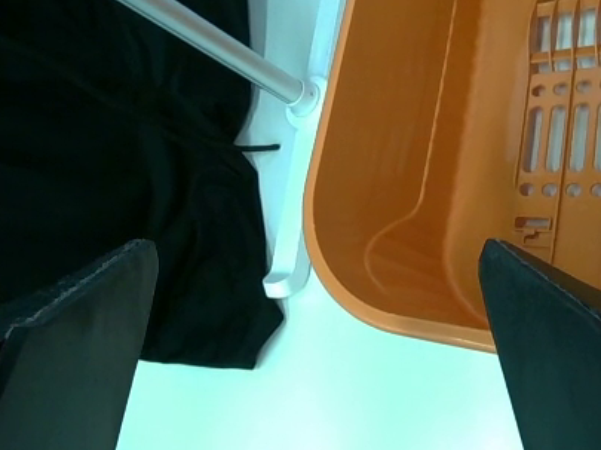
fingertip approach distance the orange basket located at (435, 115) (cm) = 22.3
end effector tip to the shorts located at (34, 143) distance (cm) = 40.8
hand lateral shift for the orange basket located at (435, 115) (cm) = 8.4 right
